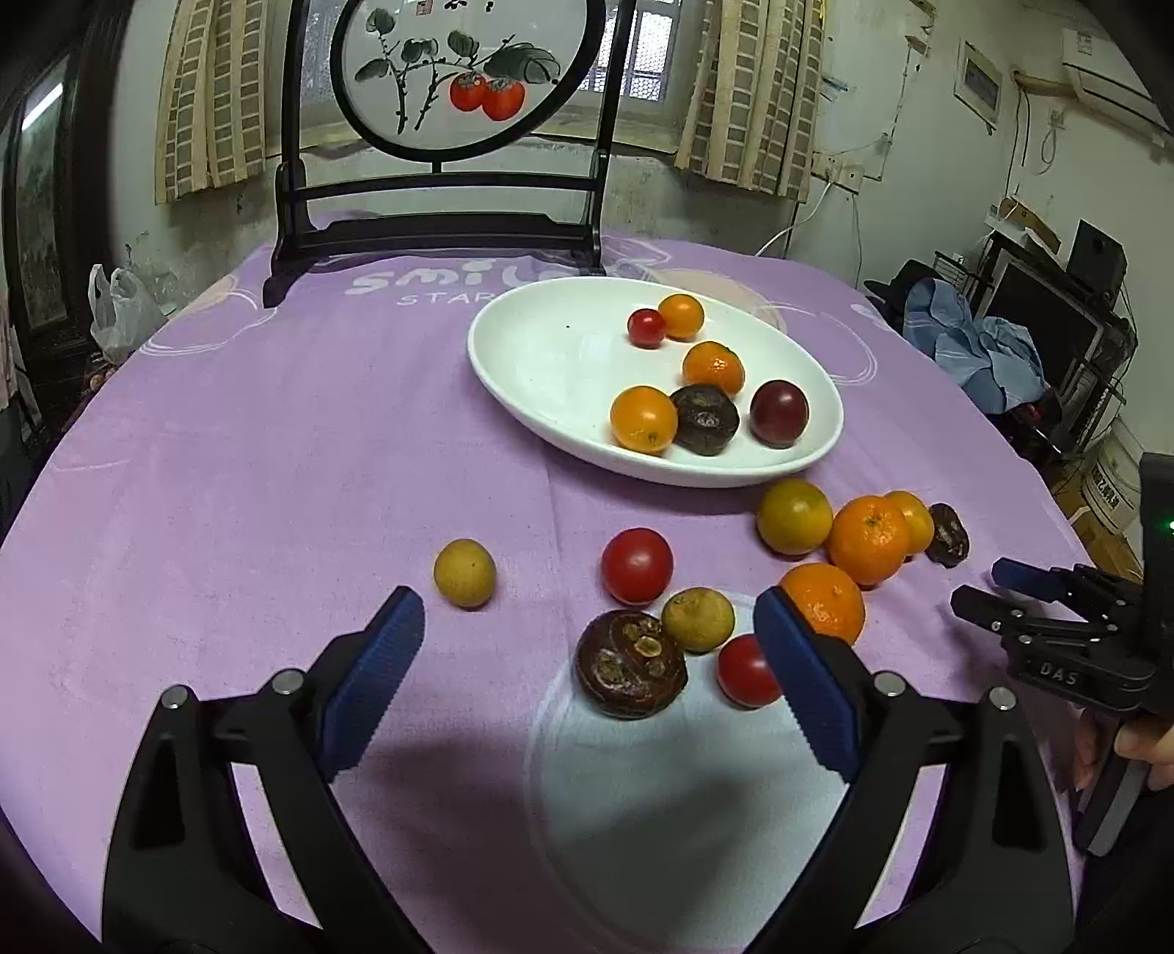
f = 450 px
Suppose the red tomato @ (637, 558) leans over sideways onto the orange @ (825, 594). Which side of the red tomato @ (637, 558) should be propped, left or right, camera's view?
Right
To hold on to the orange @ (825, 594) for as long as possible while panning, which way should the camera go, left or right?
Right
